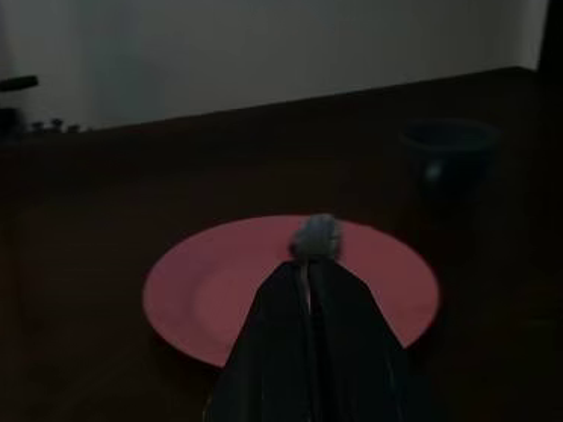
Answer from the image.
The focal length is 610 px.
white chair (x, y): No white chair in view
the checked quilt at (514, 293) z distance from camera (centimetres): Not visible
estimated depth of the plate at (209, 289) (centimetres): 44.6
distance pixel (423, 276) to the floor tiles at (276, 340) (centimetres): No floor tiles visible
